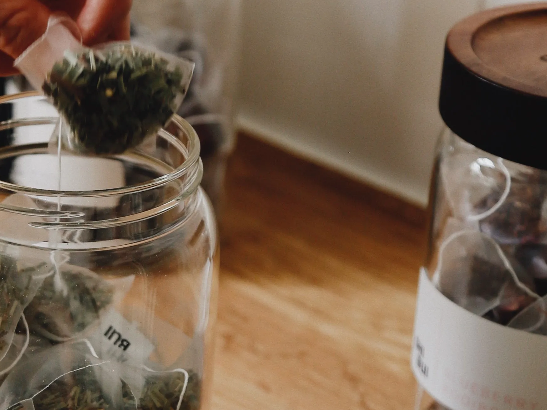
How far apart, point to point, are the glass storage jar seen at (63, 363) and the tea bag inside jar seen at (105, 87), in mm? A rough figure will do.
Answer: ~85 millimeters
